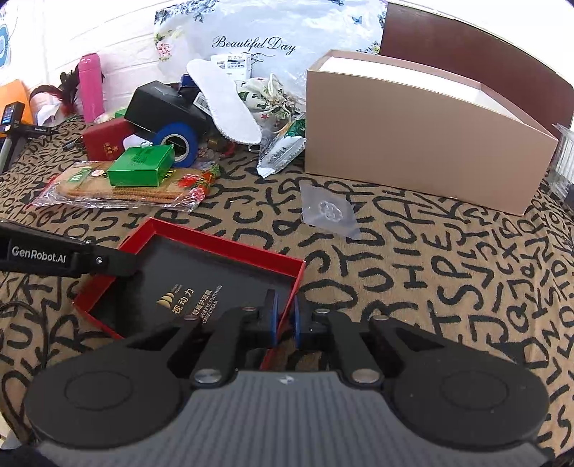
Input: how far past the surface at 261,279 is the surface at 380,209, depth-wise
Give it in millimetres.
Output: 84 mm
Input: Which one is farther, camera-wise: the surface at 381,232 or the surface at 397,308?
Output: the surface at 381,232
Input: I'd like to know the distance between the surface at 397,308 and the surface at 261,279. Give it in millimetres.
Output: 95 mm
